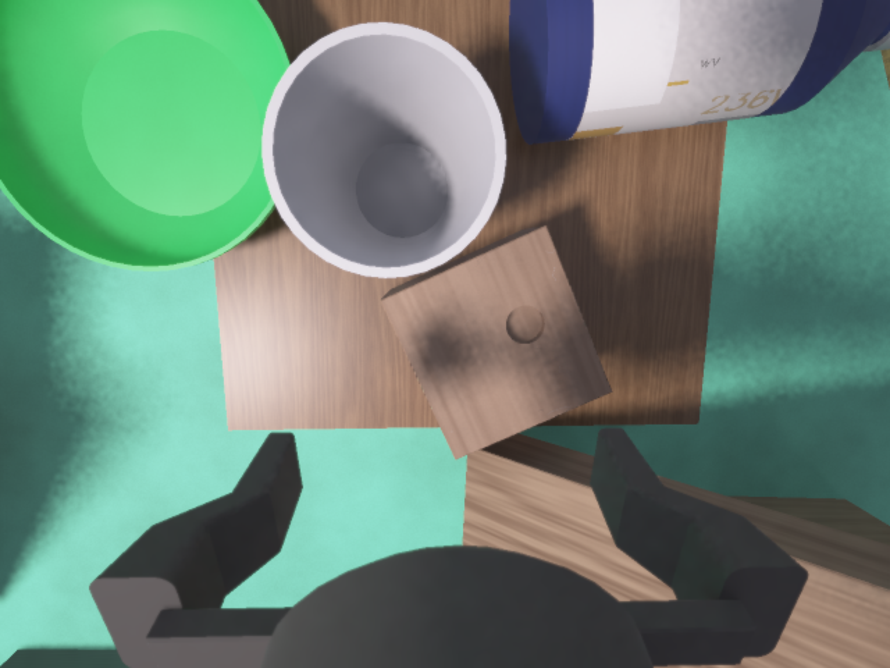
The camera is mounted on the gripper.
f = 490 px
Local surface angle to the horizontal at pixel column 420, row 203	0 deg
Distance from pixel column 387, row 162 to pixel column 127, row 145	4 inches
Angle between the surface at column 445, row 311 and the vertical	90 deg
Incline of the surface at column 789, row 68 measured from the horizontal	45 deg
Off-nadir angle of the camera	10 deg
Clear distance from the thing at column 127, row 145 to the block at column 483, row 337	2 inches
